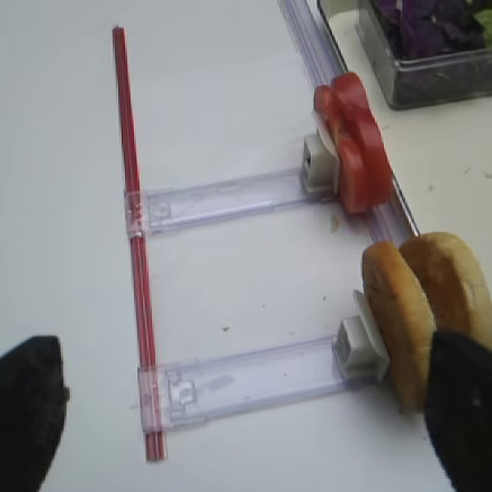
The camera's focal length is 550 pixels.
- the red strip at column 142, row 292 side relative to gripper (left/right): Left
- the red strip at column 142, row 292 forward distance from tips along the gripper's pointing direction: 0.233 m
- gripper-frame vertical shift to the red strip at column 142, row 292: 0.096 m down
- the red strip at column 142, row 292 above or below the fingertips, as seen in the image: Above
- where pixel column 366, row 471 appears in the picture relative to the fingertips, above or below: Below
